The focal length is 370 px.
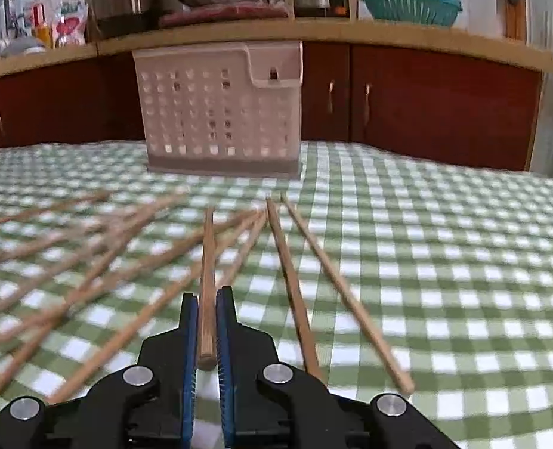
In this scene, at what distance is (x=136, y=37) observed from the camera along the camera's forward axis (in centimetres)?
80.1

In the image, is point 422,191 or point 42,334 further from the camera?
point 422,191

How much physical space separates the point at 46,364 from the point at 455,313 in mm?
248

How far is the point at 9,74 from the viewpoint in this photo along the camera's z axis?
2.162 ft

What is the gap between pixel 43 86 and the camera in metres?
0.76

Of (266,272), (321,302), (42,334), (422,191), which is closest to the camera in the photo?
(42,334)

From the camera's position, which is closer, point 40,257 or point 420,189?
point 40,257

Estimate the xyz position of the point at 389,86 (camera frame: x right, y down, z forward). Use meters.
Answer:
(0.220, -0.251, 0.627)

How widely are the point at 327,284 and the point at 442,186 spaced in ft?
0.77

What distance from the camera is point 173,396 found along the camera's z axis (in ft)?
0.23

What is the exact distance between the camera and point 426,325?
204 mm

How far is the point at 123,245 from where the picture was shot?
0.901ft

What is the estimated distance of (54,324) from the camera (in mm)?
189

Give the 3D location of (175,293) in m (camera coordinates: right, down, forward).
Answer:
(-0.063, 0.044, 0.223)

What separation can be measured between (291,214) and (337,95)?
44.0cm

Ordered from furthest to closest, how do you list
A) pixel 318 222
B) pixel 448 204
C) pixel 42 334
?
1. pixel 448 204
2. pixel 318 222
3. pixel 42 334

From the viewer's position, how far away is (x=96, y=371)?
0.16 meters

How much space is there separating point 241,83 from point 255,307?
23.6 cm

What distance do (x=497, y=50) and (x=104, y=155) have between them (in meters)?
0.67

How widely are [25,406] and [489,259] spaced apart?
1.012 ft

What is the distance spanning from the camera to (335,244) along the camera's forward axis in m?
0.29

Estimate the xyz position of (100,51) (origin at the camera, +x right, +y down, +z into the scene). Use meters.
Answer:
(-0.483, -0.499, 0.872)

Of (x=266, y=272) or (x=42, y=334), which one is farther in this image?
(x=266, y=272)
